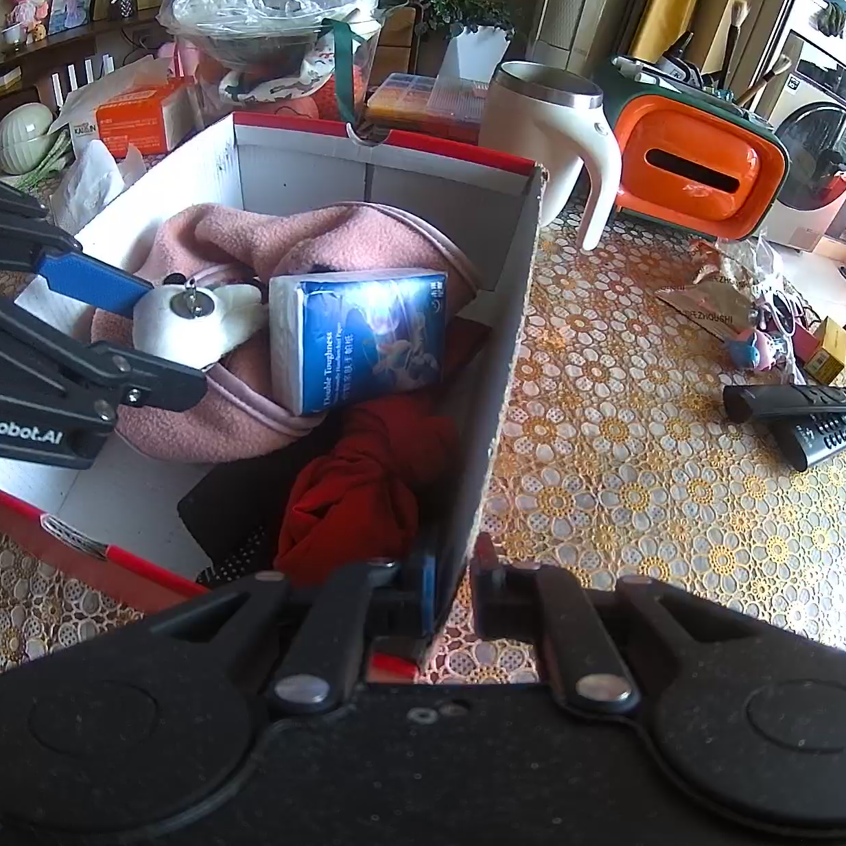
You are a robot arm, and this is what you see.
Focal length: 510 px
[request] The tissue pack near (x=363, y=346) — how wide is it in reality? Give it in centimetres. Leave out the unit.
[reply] 5
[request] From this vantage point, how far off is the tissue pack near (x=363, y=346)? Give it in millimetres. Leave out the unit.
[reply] 196
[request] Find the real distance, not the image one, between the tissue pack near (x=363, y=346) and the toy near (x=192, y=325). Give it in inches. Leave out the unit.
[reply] 3
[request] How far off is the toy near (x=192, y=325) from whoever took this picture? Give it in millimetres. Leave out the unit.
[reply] 171
